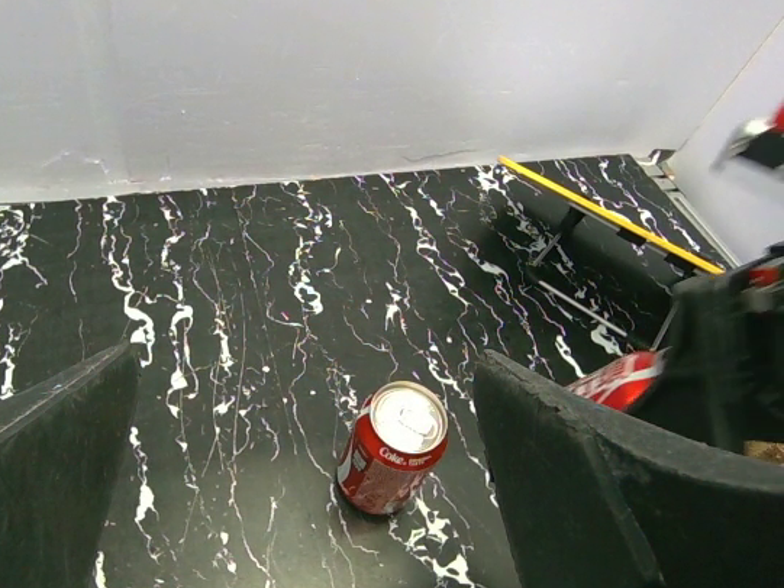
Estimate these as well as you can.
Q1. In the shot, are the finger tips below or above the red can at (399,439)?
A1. above

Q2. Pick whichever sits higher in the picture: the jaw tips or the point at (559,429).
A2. the jaw tips

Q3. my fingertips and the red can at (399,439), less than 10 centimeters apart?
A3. no

